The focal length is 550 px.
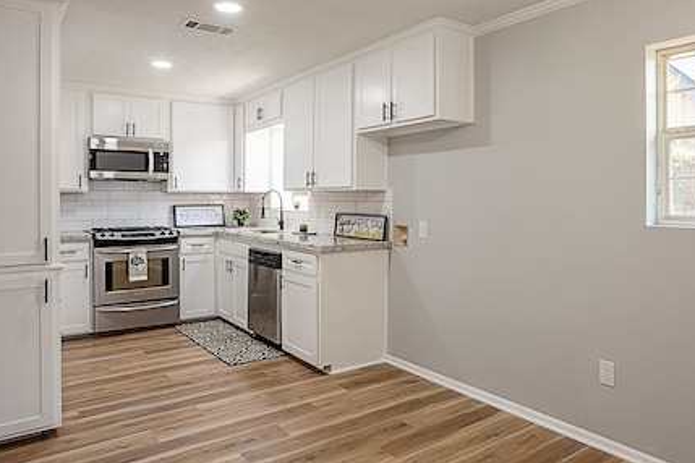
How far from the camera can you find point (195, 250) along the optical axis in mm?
5790

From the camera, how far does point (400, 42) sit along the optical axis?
3.64 m

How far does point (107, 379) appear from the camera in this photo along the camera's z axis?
408cm

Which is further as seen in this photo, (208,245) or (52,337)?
(208,245)

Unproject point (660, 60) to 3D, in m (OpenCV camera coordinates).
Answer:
(1.58, -0.86, 2.60)

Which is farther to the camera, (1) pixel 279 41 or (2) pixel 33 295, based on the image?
(1) pixel 279 41

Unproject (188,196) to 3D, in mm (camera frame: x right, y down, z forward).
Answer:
(-1803, -415, 6350)

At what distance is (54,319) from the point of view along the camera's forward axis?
3.10 m

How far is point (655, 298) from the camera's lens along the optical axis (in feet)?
8.53

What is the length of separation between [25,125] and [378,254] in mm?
2473

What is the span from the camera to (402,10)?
3175 millimetres

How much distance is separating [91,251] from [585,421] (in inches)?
172

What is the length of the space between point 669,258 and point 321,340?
2382 mm

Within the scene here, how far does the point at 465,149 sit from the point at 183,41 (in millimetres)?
2139

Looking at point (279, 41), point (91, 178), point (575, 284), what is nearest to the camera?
point (575, 284)

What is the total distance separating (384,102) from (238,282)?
2439 millimetres

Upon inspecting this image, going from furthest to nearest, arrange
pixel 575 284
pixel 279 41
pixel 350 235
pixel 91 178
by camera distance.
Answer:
pixel 91 178 > pixel 350 235 > pixel 279 41 > pixel 575 284

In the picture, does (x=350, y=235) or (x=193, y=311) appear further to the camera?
(x=193, y=311)

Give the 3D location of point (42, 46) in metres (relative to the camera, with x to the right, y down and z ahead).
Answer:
(-1.63, -1.00, 2.96)

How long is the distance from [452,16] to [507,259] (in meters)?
1.55

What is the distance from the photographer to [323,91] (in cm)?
452

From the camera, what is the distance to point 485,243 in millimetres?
3484

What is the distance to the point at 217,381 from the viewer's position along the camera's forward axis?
400 centimetres
